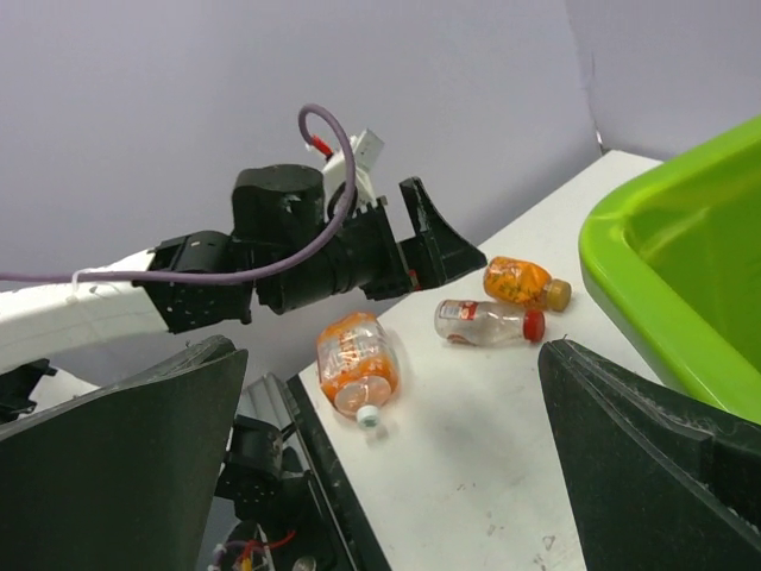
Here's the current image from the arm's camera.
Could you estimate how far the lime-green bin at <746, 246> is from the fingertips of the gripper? about 0.179m
